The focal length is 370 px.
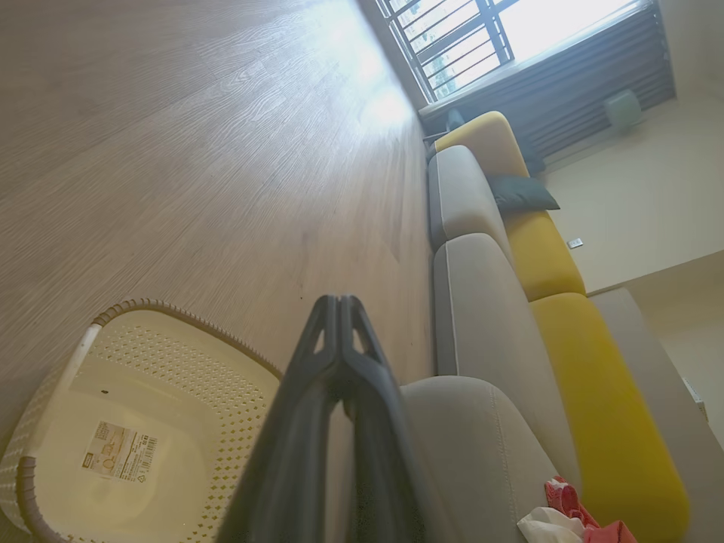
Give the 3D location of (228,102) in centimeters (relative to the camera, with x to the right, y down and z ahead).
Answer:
(-34.0, -42.9, 91.1)

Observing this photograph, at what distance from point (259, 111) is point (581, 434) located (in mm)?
1631

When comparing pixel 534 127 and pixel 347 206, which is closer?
pixel 347 206

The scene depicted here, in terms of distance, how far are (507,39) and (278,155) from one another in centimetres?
309.9

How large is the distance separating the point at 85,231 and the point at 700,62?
4134mm

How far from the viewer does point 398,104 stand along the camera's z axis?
2852 mm

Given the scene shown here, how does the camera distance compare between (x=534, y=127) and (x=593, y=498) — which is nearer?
(x=593, y=498)

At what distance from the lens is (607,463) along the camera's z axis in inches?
52.83

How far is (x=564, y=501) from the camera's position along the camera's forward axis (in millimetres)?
657

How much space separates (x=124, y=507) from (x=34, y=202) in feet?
1.31

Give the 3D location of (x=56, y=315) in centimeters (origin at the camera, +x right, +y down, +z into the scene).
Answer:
(-37.9, 5.5, 43.6)

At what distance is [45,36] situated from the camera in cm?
54.2

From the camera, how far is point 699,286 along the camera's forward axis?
2.18m

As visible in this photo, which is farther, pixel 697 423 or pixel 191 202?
pixel 697 423

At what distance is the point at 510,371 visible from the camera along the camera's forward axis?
1.22 meters

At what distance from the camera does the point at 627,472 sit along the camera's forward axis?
1.30m

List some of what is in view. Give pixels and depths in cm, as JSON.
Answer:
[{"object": "red clothing", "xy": [566, 499], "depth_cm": 65.9}]

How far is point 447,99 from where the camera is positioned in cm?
340.9
